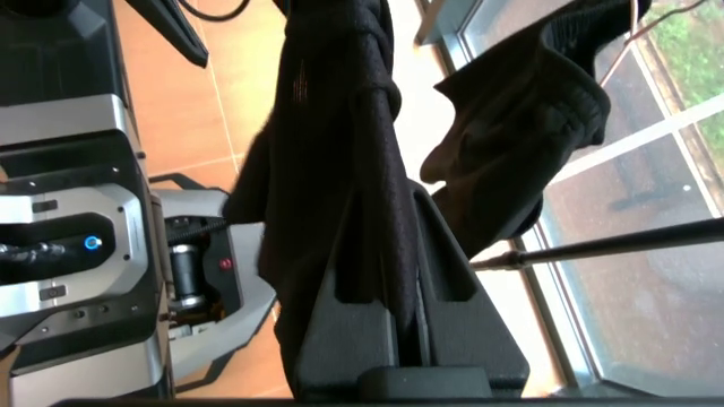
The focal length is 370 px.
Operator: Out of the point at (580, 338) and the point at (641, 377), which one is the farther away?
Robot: the point at (580, 338)
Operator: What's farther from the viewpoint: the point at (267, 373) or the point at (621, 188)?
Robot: the point at (267, 373)
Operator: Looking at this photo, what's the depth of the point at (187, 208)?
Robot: 106.5 centimetres
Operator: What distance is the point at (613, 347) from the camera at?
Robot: 124.5 centimetres
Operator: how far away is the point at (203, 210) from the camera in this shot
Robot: 108.5 centimetres
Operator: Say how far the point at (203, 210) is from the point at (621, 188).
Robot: 122.6 centimetres
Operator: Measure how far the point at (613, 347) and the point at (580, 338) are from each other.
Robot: 13.0 centimetres
